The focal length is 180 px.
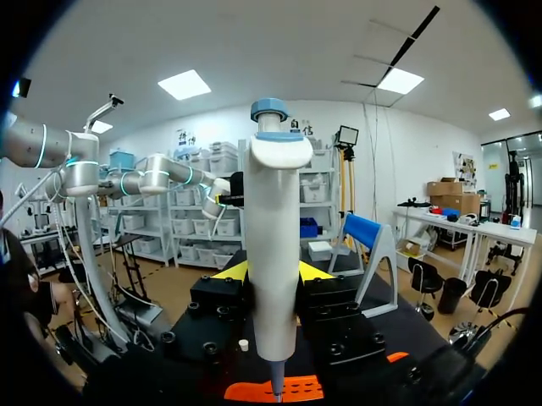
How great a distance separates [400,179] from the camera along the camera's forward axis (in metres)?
2.575

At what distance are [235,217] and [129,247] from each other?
2332 millimetres

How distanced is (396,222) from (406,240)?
52.9 cm

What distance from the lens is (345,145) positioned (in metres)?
1.908

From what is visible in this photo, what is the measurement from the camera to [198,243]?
2.526 meters

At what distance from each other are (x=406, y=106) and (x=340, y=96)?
141.8 cm

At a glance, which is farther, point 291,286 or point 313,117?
point 313,117

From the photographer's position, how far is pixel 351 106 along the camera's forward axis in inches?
102.16

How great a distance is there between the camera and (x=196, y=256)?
2398mm

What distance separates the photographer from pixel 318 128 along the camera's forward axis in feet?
8.689

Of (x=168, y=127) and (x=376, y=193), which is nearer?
(x=376, y=193)

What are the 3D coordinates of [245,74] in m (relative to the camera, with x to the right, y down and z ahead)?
(-0.385, -1.604, 1.907)

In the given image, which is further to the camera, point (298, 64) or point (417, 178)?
point (417, 178)

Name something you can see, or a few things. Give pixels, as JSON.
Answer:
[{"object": "pipette", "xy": [273, 194]}]

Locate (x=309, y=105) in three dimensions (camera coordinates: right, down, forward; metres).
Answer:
(0.576, -1.536, 2.645)

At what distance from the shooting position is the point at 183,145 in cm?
280.7

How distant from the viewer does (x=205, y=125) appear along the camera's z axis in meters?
2.777

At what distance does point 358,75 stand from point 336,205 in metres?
1.814
